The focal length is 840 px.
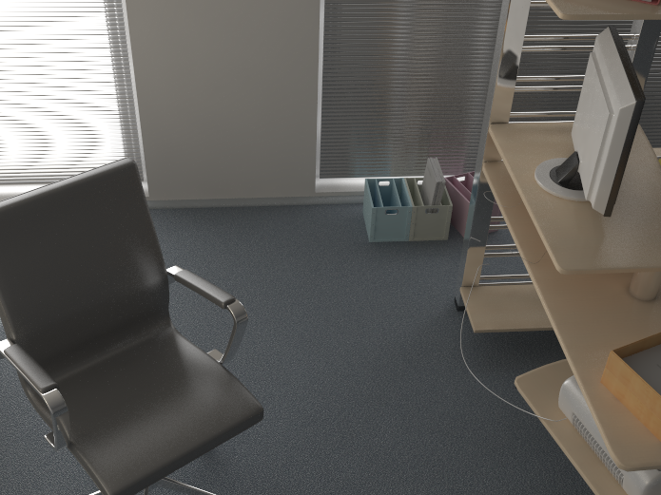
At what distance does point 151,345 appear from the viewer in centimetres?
261

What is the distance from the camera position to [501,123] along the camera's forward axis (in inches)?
118

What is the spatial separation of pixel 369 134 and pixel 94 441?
225 centimetres

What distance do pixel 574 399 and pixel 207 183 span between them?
2118 millimetres

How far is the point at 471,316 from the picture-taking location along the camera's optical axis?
10.8 ft

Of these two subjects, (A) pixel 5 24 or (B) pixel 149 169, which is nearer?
(A) pixel 5 24

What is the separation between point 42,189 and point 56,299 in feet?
1.01

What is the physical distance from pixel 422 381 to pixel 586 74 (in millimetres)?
1264

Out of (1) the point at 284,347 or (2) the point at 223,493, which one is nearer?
(2) the point at 223,493

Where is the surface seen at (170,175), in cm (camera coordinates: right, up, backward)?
(-76, 34, -400)

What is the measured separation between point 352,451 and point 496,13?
2.04 metres

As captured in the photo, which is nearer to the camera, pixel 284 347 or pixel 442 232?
pixel 284 347

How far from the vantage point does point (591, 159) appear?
2498 millimetres

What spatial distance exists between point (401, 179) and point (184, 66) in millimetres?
1119

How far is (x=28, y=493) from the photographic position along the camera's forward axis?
2738 mm

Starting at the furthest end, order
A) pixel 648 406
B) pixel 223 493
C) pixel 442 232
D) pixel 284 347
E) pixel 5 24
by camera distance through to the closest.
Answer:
pixel 442 232 > pixel 5 24 > pixel 284 347 > pixel 223 493 > pixel 648 406

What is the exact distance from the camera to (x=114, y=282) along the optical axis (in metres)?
2.44

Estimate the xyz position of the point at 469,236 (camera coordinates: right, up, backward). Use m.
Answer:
(0.54, 0.04, -3.31)

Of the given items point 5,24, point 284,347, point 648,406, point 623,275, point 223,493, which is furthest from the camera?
point 5,24

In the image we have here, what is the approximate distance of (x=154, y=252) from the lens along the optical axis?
2.50 meters

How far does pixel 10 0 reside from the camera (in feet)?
11.5

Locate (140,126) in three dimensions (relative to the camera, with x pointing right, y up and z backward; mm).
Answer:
(-894, 567, -3983)

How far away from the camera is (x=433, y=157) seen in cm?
416
